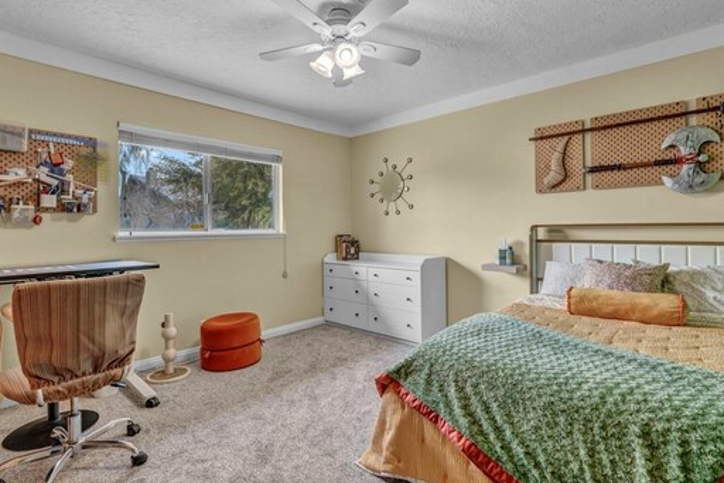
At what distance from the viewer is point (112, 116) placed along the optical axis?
2.93 m

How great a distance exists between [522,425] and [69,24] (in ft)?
11.1

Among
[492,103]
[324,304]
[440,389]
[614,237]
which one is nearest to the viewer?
[440,389]

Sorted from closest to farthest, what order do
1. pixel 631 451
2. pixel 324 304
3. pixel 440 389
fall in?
pixel 631 451 < pixel 440 389 < pixel 324 304

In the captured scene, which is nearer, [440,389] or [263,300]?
[440,389]

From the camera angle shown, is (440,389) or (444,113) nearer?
(440,389)

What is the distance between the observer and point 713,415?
1074mm

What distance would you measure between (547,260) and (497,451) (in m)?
2.25

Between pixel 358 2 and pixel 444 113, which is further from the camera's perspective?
pixel 444 113

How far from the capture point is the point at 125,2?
209 centimetres

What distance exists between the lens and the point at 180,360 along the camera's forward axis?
331 cm

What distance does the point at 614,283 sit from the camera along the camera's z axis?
2380 mm

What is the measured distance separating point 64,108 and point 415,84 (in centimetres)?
284

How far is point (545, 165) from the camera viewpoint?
10.5ft

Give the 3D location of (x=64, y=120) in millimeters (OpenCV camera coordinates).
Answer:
(-2223, -910, 2706)

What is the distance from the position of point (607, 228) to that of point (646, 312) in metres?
1.02

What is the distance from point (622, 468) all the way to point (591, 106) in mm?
2804

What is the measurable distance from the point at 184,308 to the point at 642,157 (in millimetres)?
3999

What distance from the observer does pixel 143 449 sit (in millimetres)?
2027

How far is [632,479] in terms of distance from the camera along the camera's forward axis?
110 cm

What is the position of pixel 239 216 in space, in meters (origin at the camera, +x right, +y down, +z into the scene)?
(-1.31, -0.28, 3.91)

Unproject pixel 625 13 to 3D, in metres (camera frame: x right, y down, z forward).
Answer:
(1.68, -1.46, 2.24)

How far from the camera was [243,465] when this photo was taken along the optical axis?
1.90 m
